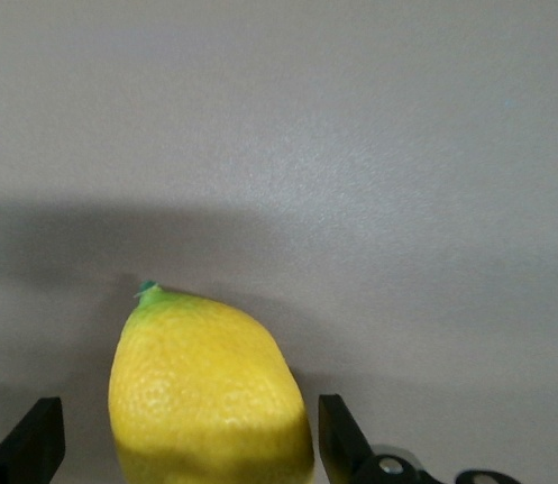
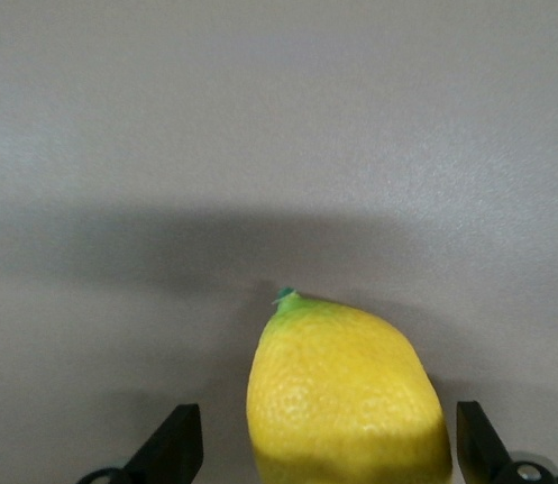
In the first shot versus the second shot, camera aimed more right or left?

right

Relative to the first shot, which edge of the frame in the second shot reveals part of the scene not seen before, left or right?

left

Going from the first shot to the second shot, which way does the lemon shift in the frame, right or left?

right

